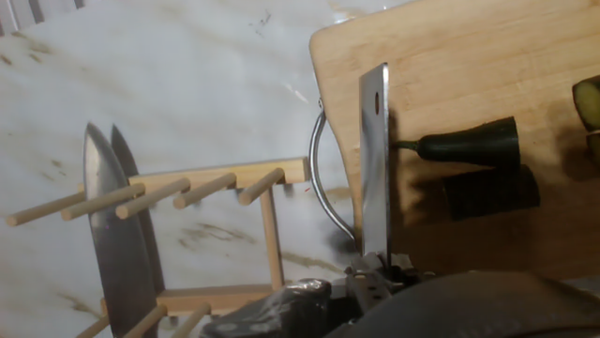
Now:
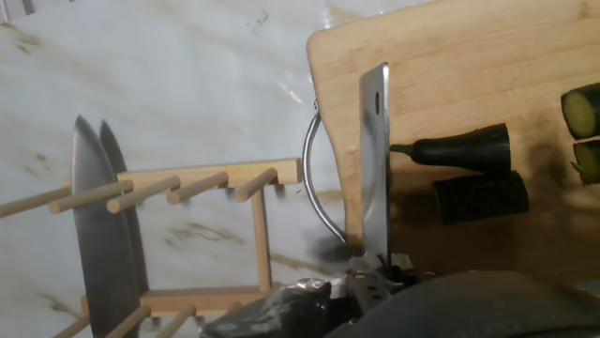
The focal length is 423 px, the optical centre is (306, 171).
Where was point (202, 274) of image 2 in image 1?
[215, 273]
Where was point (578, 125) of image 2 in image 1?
[591, 116]
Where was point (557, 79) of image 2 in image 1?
[567, 69]
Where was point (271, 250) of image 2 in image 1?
[282, 248]
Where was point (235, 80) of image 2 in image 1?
[240, 81]
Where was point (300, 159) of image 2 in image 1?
[307, 157]
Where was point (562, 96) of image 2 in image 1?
[574, 86]
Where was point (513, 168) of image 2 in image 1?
[522, 162]
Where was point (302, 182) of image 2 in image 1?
[310, 181]
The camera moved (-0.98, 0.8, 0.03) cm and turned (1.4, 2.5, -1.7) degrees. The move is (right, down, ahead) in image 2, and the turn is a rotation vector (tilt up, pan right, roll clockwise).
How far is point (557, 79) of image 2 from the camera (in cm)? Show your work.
Match in image 1: (567, 69)
Lens distortion: small
Without the rotation = (567, 69) rotated by (-1.4, -2.5, 1.7) degrees = (544, 90)
Parallax in x = 544 − 557 = -13 px
Pixels from centre = 544 − 306 = 238 px
Depth = (focal length × move right − pixels from centre × move ahead) / parallax = (423 × (-0.98) − 238 × 0.03) / (-13) = (-414.54 − 7.14) / (-13) = -421.68 / (-13) = 32.4 cm
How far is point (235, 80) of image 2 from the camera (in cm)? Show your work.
Match in image 1: (240, 81)
Lens distortion: small
Without the rotation = (240, 81) rotated by (-1.4, -2.5, 1.7) degrees = (224, 89)
Parallax in x = 224 − 235 = -11 px
Pixels from centre = 224 − 306 = -82 px
Depth = (focal length × move right − pixels from centre × move ahead) / parallax = (423 × (-0.98) − (-82) × 0.03) / (-11) = (-414.54 − (-2.46)) / (-11) = -412.08 / (-11) = 37.5 cm
